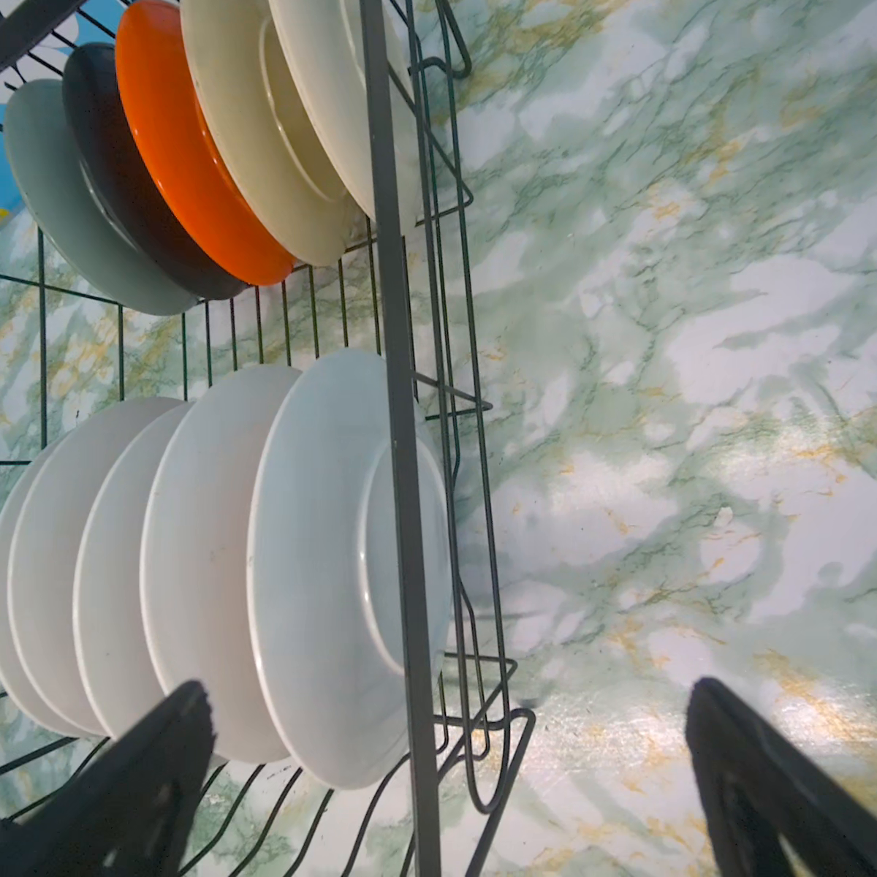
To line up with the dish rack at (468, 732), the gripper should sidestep right.
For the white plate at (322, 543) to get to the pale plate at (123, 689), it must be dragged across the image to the left.
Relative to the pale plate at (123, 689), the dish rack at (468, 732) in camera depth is farther.
